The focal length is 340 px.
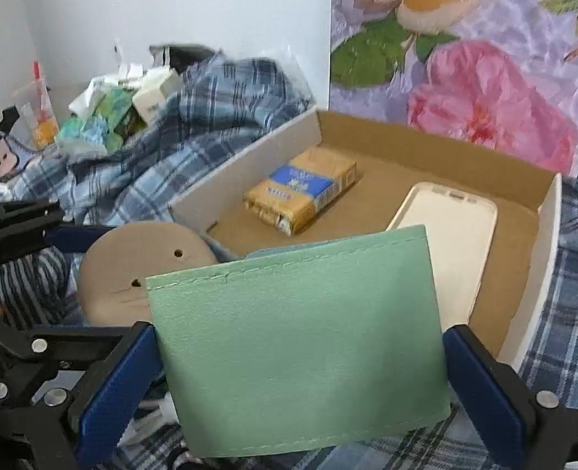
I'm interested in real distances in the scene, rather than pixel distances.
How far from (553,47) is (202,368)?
332mm

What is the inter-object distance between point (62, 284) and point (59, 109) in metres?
1.377

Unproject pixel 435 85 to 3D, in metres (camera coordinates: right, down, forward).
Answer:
(0.143, -0.147, 0.288)

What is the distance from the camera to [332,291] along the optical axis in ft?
0.333

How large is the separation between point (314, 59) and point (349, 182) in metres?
0.273

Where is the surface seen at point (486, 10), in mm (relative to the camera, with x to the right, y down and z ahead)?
(176, -201, 217)

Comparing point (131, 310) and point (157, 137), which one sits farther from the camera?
point (157, 137)

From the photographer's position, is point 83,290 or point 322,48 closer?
point 83,290

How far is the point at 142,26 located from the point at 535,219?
0.909m

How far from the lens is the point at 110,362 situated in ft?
0.269

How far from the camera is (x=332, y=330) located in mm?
100

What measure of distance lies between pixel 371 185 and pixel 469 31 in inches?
7.02

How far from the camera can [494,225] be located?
216 mm

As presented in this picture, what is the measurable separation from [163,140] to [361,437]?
1.282 feet

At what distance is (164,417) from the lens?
150 mm

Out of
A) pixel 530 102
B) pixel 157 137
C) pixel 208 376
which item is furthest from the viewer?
pixel 157 137

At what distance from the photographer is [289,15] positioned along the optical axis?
16.59 inches

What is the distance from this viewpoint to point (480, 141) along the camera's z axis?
0.906 feet

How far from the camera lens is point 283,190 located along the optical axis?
263mm

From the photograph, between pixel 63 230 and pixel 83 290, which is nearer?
pixel 83 290

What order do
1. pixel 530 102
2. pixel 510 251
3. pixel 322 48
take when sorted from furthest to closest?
pixel 322 48 > pixel 530 102 > pixel 510 251

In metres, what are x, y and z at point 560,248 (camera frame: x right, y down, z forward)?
(0.204, 0.011, 0.195)

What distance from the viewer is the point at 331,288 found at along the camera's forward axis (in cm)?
10.2
